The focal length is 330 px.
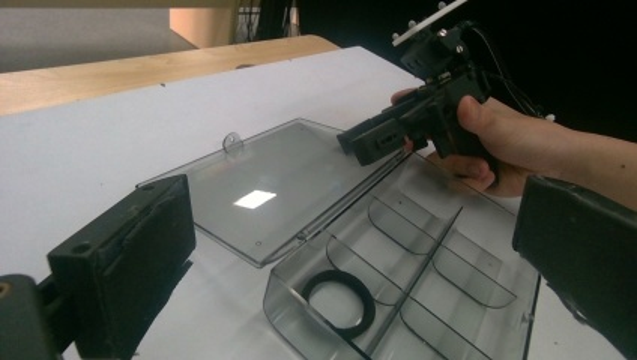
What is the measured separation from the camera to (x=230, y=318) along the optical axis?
0.605 ft

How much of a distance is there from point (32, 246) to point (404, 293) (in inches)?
8.99

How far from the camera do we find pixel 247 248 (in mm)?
222

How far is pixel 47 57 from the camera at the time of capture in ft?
4.56

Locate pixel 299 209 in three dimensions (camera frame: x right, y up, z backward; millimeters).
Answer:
(-15, -23, -262)

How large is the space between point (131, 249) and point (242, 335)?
0.14 meters

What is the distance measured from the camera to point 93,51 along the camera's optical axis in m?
1.52

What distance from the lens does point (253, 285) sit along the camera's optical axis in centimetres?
20.3

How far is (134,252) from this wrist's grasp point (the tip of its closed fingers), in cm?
6.8

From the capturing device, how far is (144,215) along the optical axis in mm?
68

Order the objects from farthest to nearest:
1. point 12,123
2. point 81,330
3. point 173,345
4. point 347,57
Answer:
point 347,57
point 12,123
point 173,345
point 81,330

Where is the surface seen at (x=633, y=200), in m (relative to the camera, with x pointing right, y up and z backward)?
(0.240, -0.015, -0.247)

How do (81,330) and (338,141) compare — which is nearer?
(81,330)

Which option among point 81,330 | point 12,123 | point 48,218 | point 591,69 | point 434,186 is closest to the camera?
point 81,330

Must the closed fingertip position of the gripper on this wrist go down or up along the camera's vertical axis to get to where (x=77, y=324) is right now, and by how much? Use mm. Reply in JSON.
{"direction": "down", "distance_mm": 24}

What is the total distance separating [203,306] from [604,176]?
0.998 feet

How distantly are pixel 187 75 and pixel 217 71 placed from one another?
0.142 ft

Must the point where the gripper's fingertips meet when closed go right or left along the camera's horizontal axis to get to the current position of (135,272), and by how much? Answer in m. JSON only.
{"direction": "left", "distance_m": 0.046}

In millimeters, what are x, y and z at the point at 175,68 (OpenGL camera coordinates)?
(-183, 143, -415)

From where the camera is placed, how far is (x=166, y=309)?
0.585 feet

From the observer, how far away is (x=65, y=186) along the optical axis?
0.718ft

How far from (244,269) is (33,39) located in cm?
188.2

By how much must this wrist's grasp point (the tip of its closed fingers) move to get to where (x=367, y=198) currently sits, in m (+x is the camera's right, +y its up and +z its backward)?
(0.034, -0.015, -0.181)

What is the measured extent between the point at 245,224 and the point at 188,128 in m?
0.12

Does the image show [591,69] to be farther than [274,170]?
Yes

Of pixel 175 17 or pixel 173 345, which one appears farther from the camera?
pixel 175 17

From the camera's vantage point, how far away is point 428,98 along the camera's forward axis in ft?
0.93
